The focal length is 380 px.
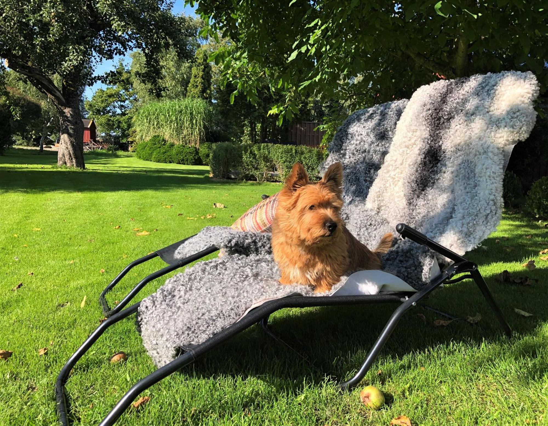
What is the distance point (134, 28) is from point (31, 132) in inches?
1092

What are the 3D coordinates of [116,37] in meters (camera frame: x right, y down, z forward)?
(-6.34, -7.07, 15.41)

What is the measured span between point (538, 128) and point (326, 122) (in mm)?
5717

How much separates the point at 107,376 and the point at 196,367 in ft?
1.94

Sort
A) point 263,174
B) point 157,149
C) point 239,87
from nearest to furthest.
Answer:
point 239,87 → point 263,174 → point 157,149

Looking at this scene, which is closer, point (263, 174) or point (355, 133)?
point (355, 133)

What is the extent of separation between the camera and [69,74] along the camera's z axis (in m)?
14.1

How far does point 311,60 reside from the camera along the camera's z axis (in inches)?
209

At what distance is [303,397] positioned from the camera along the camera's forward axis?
92.9 inches

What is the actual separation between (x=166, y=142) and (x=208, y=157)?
4189 millimetres

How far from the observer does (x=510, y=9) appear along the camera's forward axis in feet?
14.4

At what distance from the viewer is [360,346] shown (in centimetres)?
301

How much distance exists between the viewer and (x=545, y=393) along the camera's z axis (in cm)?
235

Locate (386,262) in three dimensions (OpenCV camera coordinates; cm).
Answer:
(91, 40, 309)

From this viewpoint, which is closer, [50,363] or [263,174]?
[50,363]

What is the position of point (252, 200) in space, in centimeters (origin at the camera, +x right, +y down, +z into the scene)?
(-61, -35, 1076)

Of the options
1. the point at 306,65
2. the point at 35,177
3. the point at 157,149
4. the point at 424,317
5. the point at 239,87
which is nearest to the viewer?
the point at 424,317

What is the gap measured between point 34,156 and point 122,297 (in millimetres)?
31682

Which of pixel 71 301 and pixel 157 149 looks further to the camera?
pixel 157 149

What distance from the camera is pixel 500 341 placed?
9.82ft

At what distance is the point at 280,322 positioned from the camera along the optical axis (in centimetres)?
350

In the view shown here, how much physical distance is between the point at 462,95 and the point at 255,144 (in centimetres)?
1383

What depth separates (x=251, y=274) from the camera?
9.22 feet
